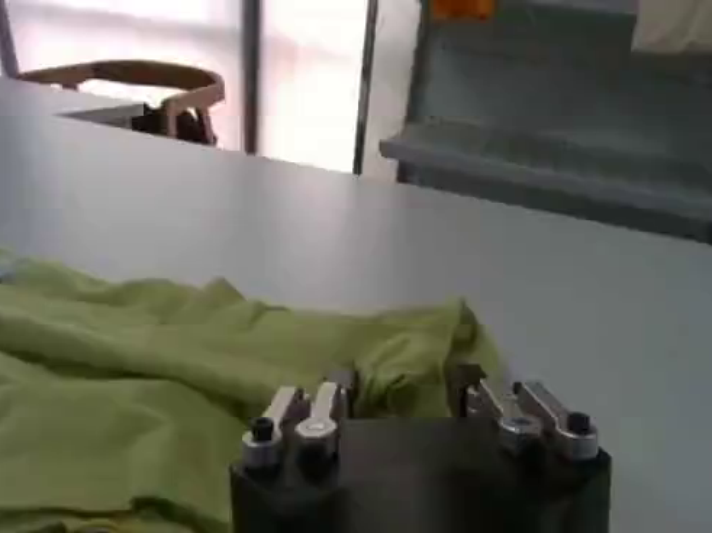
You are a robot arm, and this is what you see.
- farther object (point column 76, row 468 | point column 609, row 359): Point column 609, row 359
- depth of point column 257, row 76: 1.859m
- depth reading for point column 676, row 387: 0.276m
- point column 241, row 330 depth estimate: 0.281m
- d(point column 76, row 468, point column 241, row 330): 0.108m
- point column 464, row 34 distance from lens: 1.337m
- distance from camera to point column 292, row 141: 1.908m
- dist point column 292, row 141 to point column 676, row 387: 1.781m
